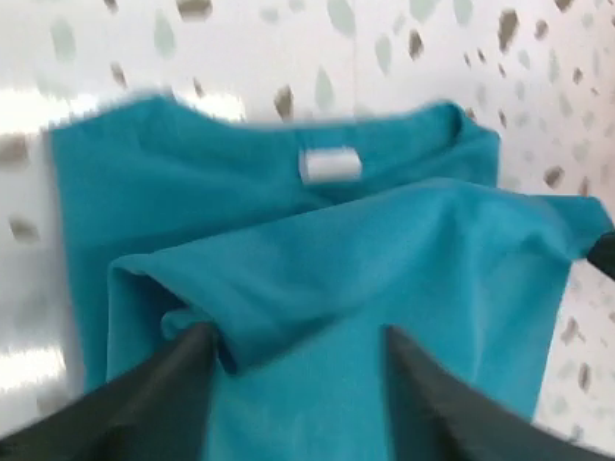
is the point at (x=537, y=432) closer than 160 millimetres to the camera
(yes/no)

Yes

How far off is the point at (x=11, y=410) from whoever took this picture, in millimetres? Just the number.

195

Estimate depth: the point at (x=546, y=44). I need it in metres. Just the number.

0.340

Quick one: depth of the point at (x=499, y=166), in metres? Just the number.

0.327

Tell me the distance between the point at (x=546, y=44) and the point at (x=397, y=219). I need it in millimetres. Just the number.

203

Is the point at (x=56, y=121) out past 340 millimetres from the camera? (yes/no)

No

